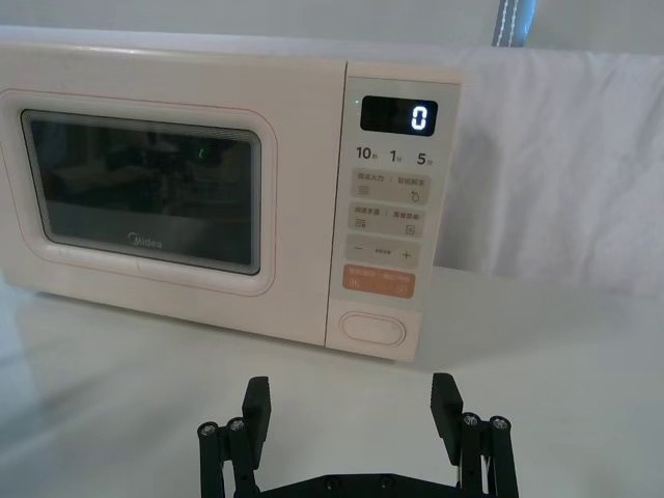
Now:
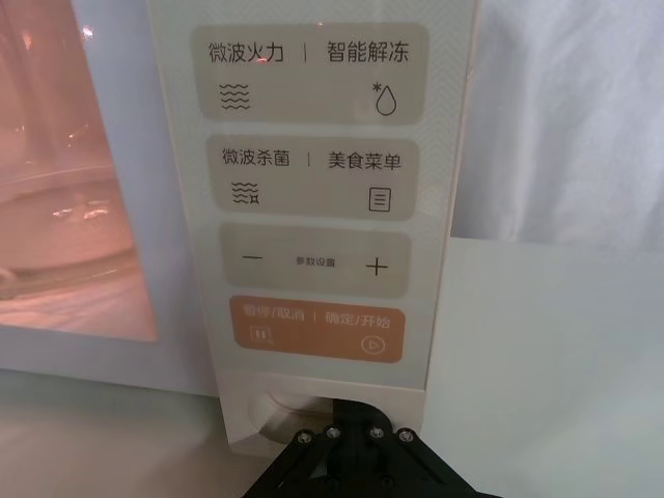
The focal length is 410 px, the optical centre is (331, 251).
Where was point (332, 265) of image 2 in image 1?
[389, 253]
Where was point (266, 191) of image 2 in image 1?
[368, 223]
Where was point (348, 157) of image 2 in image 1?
[400, 213]
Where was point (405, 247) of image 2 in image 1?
[417, 248]
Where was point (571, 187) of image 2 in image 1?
[529, 242]
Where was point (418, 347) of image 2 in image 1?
[420, 291]
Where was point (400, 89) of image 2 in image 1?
[420, 194]
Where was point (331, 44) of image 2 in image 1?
[399, 177]
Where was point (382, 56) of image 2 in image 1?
[415, 183]
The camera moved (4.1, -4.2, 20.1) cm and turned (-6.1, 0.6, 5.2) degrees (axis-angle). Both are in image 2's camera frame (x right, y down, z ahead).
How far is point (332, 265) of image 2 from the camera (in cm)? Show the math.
Match in image 1: (389, 253)
Lens distortion: small
With the camera's turn undone = (389, 253) rotated by (6.1, -0.6, -5.2) degrees = (383, 204)
Parallax in y = 204 − 265 = -61 px
Pixels from centre = 204 − 251 = -47 px
Depth = (focal length × move down − pixels from centre × move ahead) ÷ parallax = (410 × (-4.2) − (-47) × 20.1) ÷ (-61) = (-1722 − (-944.7)) ÷ (-61) = -777.3 ÷ (-61) = 12.7 cm
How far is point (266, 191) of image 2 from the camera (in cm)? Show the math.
Match in image 1: (368, 223)
Lens distortion: small
With the camera's turn undone = (368, 223) rotated by (6.1, -0.6, -5.2) degrees = (359, 176)
Parallax in x = 359 − 266 = 93 px
Pixels from centre = 359 − 331 = 28 px
Depth = (focal length × move right − pixels from centre × move ahead) ÷ parallax = (410 × 4.1 − 28 × 20.1) ÷ 93 = (1681 − 562.8) ÷ 93 = 1118.2 ÷ 93 = 12.0 cm
